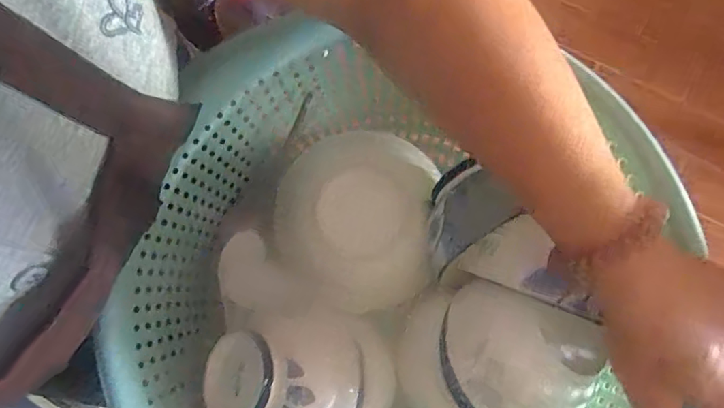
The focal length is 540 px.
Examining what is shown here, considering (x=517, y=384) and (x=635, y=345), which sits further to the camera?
(x=517, y=384)

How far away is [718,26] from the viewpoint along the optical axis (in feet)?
5.356

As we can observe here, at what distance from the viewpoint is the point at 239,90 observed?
361 millimetres

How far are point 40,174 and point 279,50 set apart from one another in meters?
0.192

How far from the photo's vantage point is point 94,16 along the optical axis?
0.199 metres

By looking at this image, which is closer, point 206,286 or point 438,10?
point 438,10

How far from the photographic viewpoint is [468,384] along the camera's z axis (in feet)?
1.161

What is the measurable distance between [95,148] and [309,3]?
0.127 metres

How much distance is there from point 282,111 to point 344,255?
11.9cm

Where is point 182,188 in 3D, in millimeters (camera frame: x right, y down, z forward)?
(-125, -11, 376)

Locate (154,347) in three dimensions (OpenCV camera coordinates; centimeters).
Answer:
(-14.0, 9.7, 36.1)

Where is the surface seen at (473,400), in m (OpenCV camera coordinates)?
(0.073, 0.130, 0.352)

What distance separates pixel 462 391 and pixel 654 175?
0.184 metres

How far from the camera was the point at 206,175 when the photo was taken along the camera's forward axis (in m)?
0.396

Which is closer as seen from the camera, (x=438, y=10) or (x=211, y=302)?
(x=438, y=10)

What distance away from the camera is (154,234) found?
0.363 meters

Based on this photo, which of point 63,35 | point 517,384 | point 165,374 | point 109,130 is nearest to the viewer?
point 63,35

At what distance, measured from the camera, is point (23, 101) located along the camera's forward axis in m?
0.181

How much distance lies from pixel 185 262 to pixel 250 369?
10.3 centimetres

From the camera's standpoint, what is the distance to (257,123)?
0.410 metres

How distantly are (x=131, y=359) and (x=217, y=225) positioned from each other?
13.3 cm

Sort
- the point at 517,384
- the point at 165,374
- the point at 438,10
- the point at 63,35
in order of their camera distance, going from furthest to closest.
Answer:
the point at 165,374 > the point at 517,384 > the point at 438,10 > the point at 63,35

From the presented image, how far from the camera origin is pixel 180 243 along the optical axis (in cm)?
39.6
